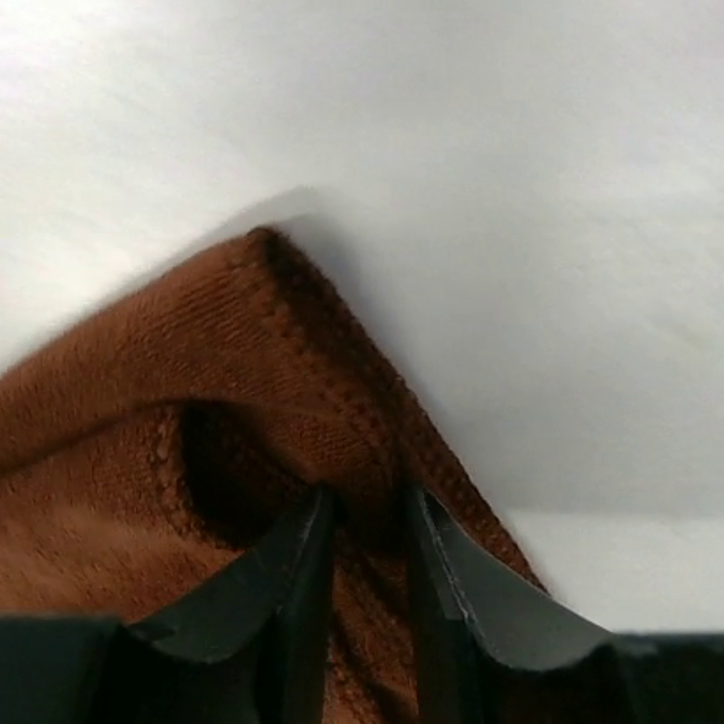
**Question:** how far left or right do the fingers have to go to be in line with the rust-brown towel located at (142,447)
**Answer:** Should be 4.6 cm left.

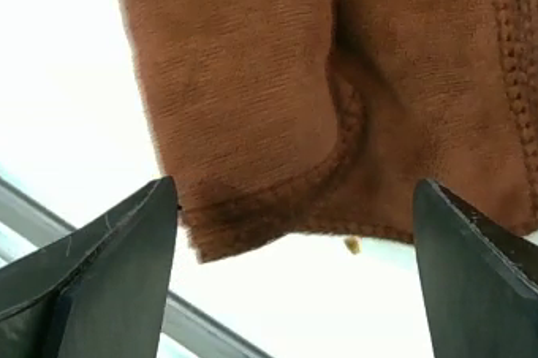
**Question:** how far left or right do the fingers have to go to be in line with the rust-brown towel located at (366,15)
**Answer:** Should be 2.1 cm right.

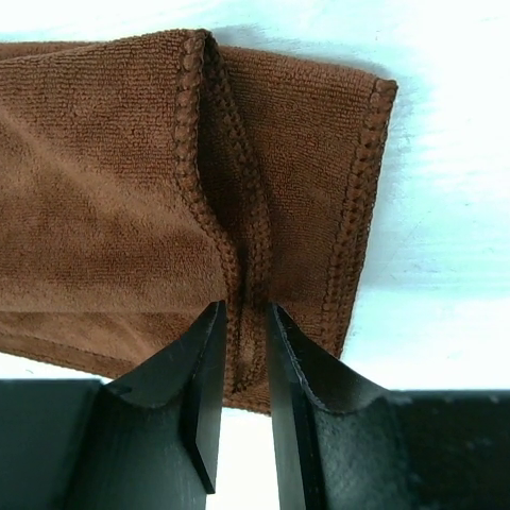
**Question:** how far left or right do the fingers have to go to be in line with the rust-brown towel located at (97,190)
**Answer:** Should be 4.8 cm left.

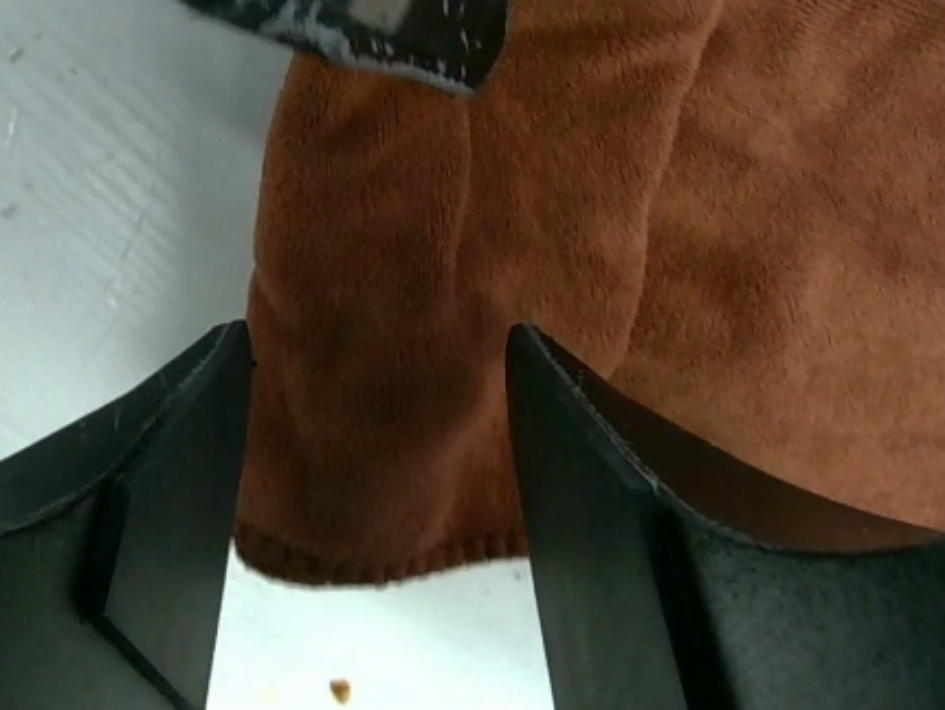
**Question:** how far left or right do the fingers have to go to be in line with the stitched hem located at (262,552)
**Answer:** Should be 2.1 cm left.

